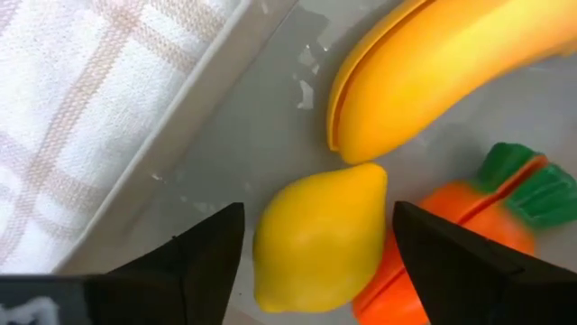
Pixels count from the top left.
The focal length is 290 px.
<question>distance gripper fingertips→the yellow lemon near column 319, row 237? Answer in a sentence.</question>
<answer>Right now, the yellow lemon near column 319, row 237 is 20 mm from the gripper tips.</answer>
